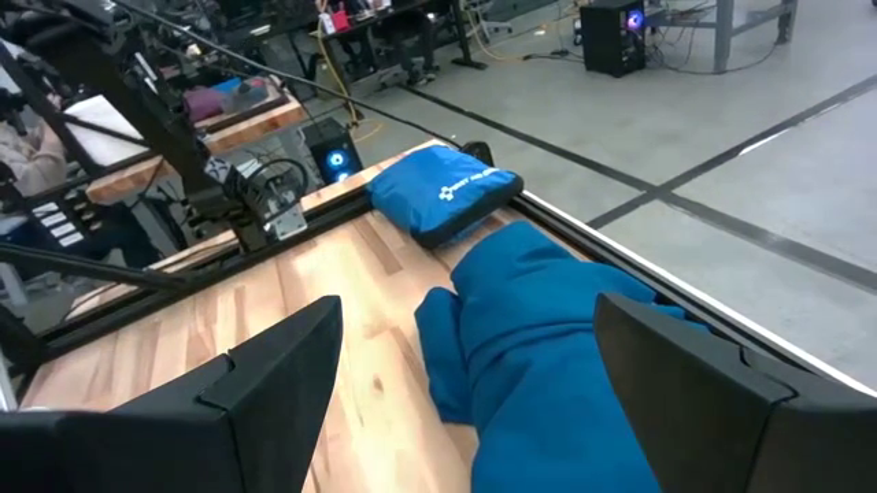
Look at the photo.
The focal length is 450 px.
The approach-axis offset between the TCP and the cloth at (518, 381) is 177 mm.
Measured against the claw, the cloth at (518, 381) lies right.
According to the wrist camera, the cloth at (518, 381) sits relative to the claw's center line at 154 mm down.
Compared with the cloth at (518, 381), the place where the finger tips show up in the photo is higher.
